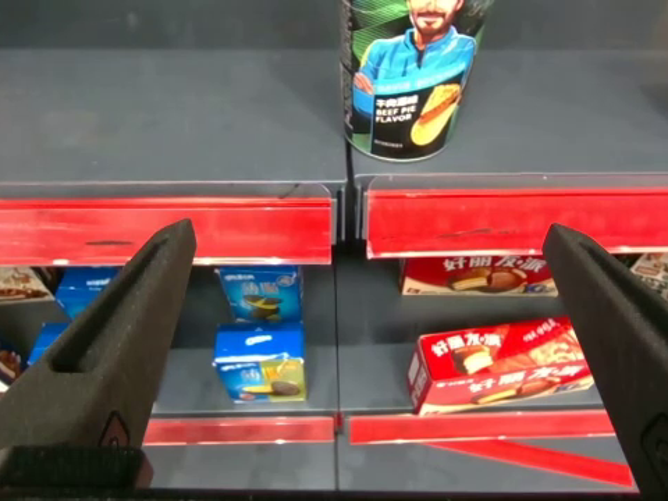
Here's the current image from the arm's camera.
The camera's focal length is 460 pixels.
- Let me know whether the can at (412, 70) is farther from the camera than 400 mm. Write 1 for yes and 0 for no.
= 0
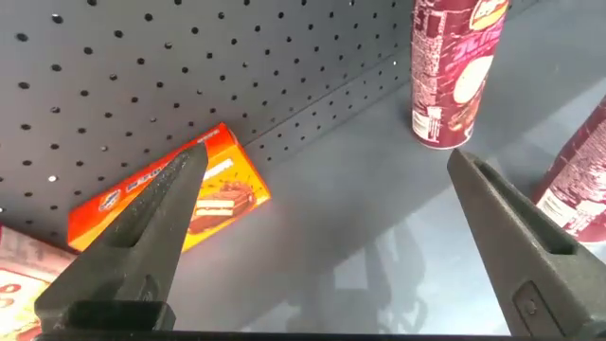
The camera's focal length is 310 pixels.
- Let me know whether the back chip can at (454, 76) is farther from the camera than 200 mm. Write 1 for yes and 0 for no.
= 1
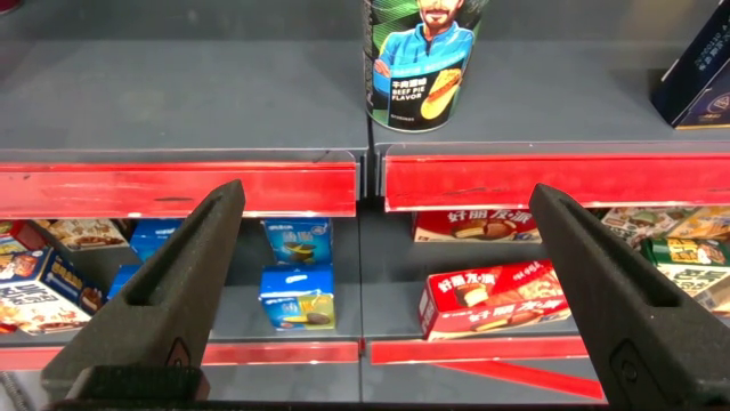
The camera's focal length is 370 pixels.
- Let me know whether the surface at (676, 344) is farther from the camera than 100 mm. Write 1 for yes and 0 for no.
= 0
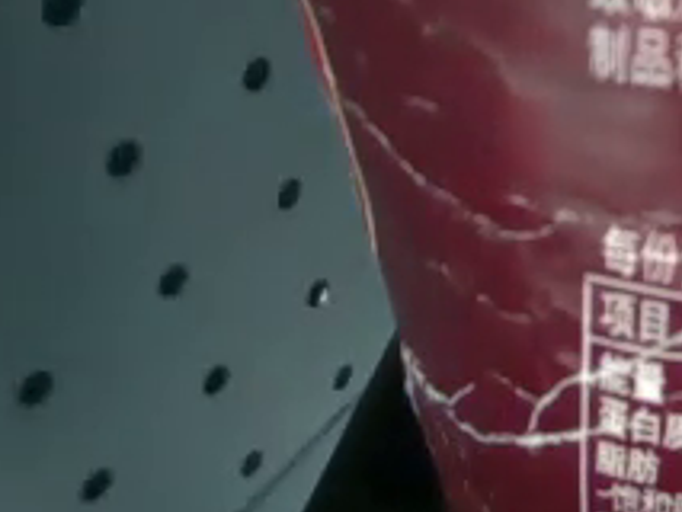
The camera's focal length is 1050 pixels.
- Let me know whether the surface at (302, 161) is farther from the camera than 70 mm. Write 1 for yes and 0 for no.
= 1
